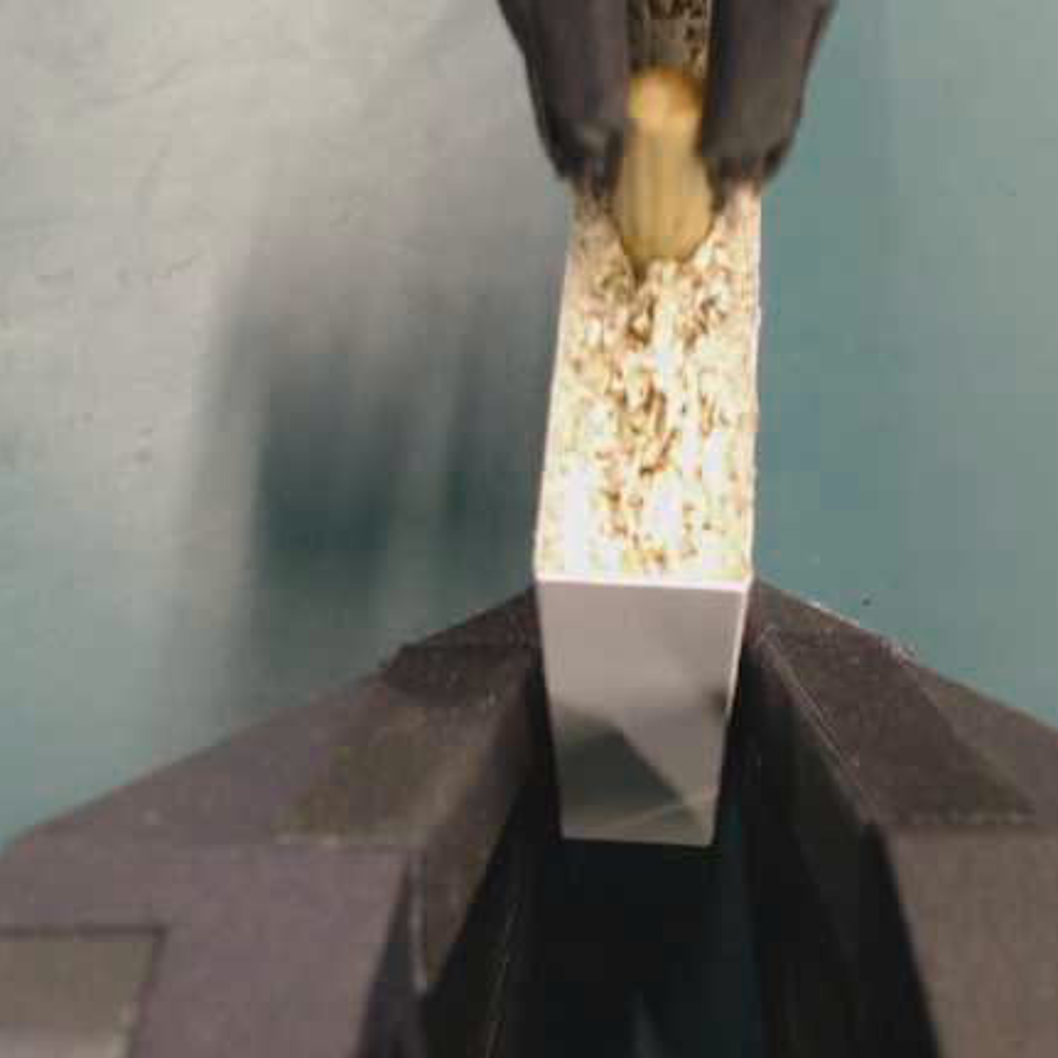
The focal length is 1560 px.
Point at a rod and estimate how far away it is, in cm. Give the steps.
Location: (666, 175)
Edge pixels: (643, 74), (670, 259)
Span in the image = sqrt((670 - 643)**2 + (259 - 74)**2) = 187 px
Real span ~ 1.4 cm
Distance = focal length * real span / span in the image = 1560 * 1.4 / 187 = 11.7 cm
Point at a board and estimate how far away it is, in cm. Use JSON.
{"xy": [651, 418], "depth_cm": 11.8}
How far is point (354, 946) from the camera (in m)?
0.072
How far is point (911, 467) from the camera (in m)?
0.158
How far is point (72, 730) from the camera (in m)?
0.144
